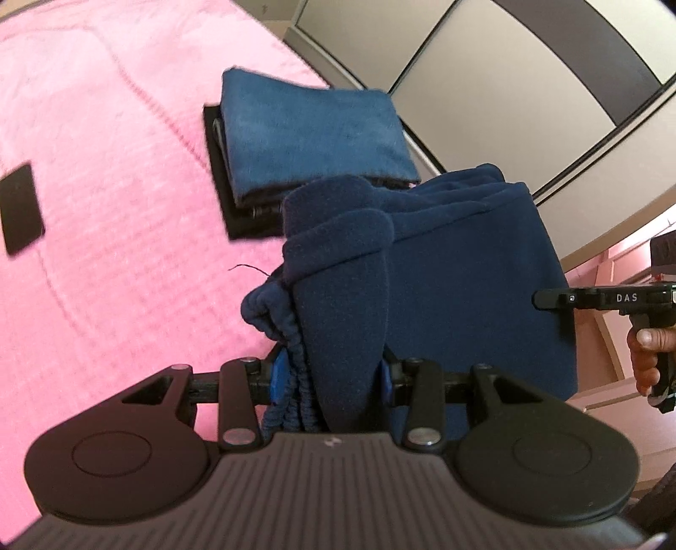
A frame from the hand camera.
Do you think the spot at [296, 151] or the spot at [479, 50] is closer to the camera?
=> The spot at [296, 151].
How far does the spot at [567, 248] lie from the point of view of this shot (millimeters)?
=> ~1101 millimetres.
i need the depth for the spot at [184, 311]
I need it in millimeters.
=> ~364 millimetres.
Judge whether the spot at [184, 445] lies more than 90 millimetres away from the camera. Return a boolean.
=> False
